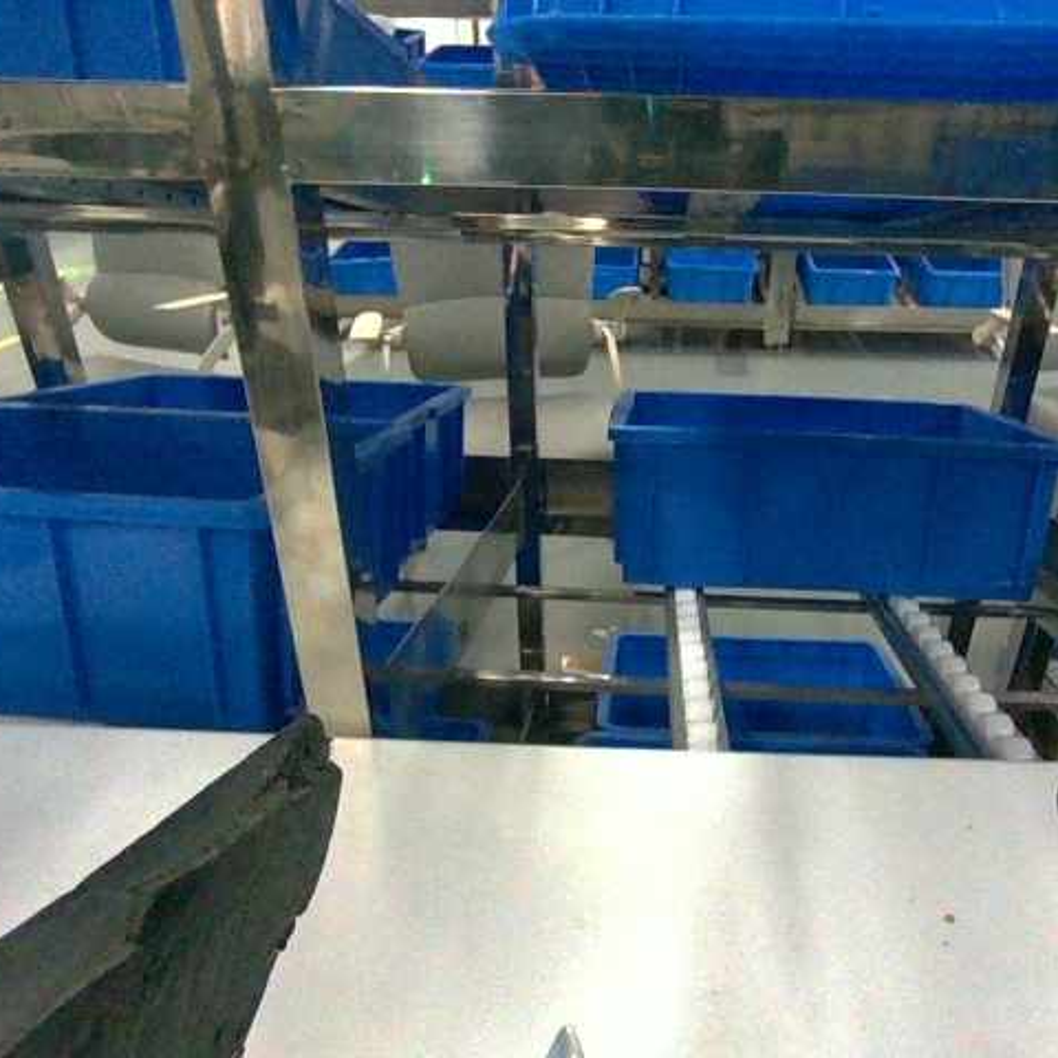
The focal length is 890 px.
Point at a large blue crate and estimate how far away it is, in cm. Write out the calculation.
Pixel: (970, 501)
Edge pixels: (616, 486), (1050, 503)
Apparent size = √((1050 − 616)² + (503 − 486)²) = 434 px
Actual size ≈ 44.1 cm
Depth = focal length × actual size ÷ apparent size = 890 × 44.1 ÷ 434 = 90.4 cm
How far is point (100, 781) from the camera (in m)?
0.49
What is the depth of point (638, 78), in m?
0.37
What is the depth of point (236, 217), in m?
0.39
